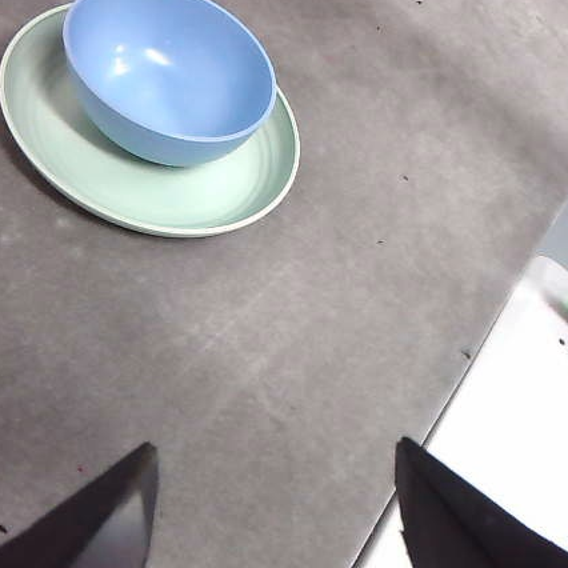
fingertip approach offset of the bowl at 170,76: 0.375m
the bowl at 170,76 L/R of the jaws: left
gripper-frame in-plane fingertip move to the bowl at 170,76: 0.082m left; 0.077m up
